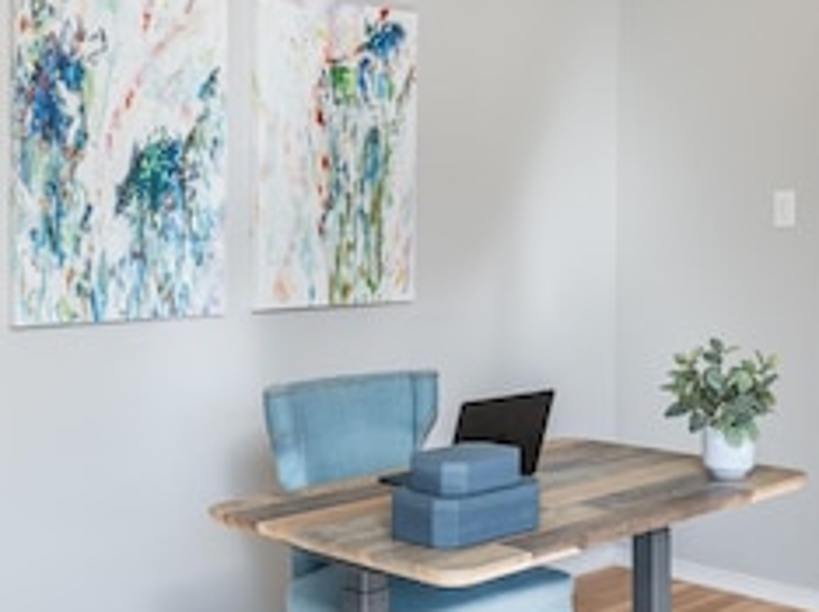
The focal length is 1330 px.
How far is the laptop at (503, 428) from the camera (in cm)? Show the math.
Endpoints: (453, 430), (547, 430)
True span ≈ 20.7 cm
Apparent span = 547 - 453 = 94 px
Distance = focal length × true span / apparent span = 1330 × 20.7 / 94 = 292.9 cm
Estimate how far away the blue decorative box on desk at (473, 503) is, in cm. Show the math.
Endpoints: (391, 496), (539, 496)
True span ≈ 28.4 cm
Apparent span = 539 - 391 = 148 px
Distance = focal length × true span / apparent span = 1330 × 28.4 / 148 = 255.2 cm
